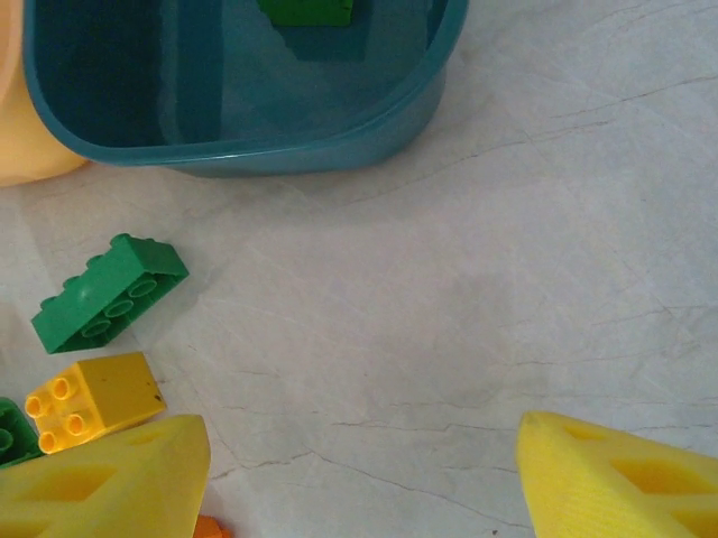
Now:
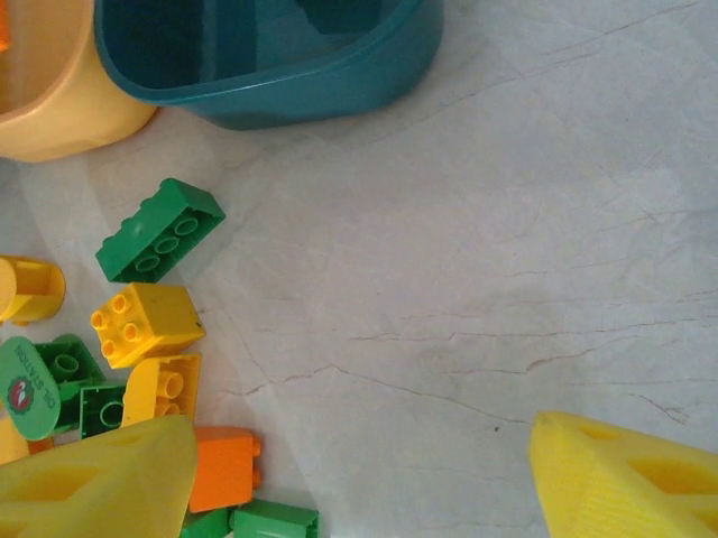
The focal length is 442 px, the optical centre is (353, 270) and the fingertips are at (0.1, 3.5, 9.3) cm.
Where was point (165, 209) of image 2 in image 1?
[117, 272]
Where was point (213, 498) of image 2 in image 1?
out of view
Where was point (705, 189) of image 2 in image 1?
out of view
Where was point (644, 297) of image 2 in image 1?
[656, 398]
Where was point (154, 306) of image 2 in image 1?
[104, 386]
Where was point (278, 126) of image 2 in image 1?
[253, 176]
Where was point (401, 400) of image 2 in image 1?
[389, 495]
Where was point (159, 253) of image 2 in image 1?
[111, 317]
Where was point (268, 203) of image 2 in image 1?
[239, 262]
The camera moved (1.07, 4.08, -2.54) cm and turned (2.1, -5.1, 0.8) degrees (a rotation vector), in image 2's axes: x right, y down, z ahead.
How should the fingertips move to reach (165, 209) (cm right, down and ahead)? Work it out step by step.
Same point in image 1: (117, 272)
Lens distortion: small
Corrected for the turn = (117, 272) rotated by (-2.1, 5.1, -0.8) degrees = (165, 291)
Shift in y = 291 - 209 = 82 px
Pixels from centre = 291 - 270 = 21 px
Depth = (focal length · move down - pixels from centre · move ahead) / shift = (442 · 4.08 - 21 · (-2.54)) / 82 = (1803.36 - (-53.34)) / 82 = 1856.7 / 82 = 22.6 cm
Right of the camera = (x - centre x) · depth / focal length = (165 - 353) · 22.6 / 442 = -9.6 cm
Down from the camera = (y - centre y) · depth / focal length = (209 - 270) · 22.6 / 442 = -3.1 cm
From the fingertips = (right, down, depth) - fingertips = (-9.6, -3.1, 22.6) - (0.1, 3.5, 9.3) = (-9.7, -6.6, 13.3) cm
If I closed now, would that point be between the fingertips? no
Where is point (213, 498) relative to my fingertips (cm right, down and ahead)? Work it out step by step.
Same point in image 1: out of view, so can't triangulate
Depth ≈ 20.3 cm
Right of the camera = (x - centre x) · depth / focal length = (213 - 353) · 20.3 / 442 = -6.4 cm
Down from the camera = (y - centre y) · depth / focal length = (498 - 270) · 20.3 / 442 = 10.5 cm
From the fingertips = (right, down, depth) - fingertips = (-6.4, 10.5, 20.3) - (0.1, 3.5, 9.3) = (-6.5, 7.0, 11.0) cm
If I closed now, would that point be between the fingertips? no
